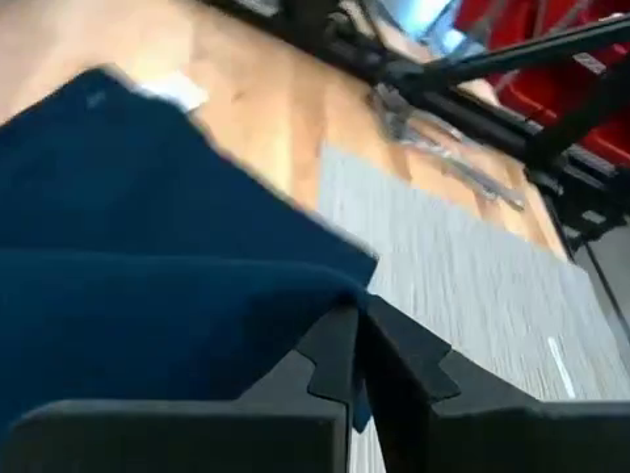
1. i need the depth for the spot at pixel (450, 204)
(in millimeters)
~441 millimeters
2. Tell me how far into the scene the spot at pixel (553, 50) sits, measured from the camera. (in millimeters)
~393 millimeters
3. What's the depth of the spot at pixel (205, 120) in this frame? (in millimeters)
~324 millimeters
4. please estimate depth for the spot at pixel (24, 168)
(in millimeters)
~225 millimeters
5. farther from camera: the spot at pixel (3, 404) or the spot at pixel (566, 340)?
The spot at pixel (566, 340)
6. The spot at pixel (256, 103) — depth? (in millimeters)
~370 millimeters
